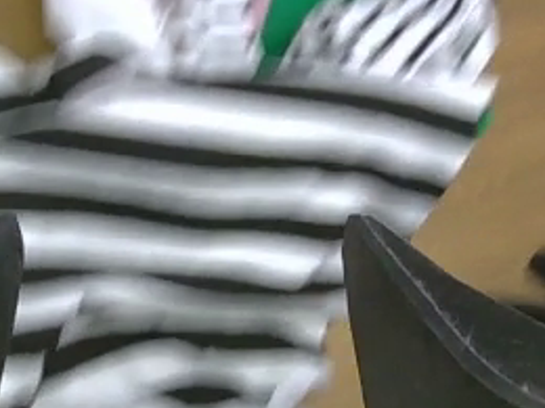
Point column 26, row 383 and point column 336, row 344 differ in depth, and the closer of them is point column 26, row 383.
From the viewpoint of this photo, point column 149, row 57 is 410mm away.
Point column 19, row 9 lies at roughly 454mm from the camera.
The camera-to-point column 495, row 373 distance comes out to 81mm.
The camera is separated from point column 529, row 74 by 671mm.
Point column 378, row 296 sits 124mm from the camera.
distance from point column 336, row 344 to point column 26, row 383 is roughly 215mm
